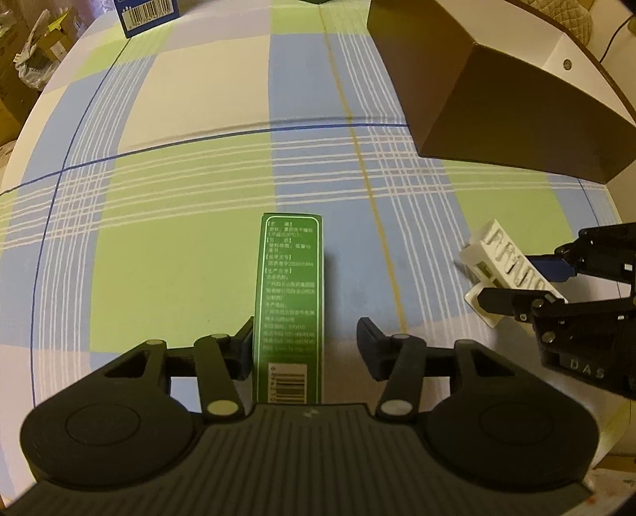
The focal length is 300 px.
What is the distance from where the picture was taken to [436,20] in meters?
0.153

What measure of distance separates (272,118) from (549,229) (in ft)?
0.913

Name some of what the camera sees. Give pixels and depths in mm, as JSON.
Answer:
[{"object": "green carton", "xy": [289, 309], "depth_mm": 124}, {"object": "checked bench", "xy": [179, 178], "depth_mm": 210}, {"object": "white blister strip", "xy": [512, 270], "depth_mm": 157}]

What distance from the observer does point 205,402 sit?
6.2 cm

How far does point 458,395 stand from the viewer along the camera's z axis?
6.1 centimetres

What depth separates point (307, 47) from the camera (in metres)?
0.279

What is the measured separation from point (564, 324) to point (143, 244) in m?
0.265

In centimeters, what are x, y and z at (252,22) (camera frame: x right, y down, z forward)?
(-8.0, -30.6, 29.7)

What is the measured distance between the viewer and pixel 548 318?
11.6 centimetres

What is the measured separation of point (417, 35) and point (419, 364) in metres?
0.248

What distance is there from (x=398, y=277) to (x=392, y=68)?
219 millimetres

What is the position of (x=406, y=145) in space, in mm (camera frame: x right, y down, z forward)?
(80, -95, 236)

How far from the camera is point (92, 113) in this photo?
0.760ft

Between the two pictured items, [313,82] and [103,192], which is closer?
[103,192]

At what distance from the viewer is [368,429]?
0.055 m

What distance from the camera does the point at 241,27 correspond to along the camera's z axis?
0.291 meters

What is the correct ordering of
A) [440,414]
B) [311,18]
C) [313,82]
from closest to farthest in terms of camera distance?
[440,414] → [313,82] → [311,18]

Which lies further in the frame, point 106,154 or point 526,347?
point 106,154
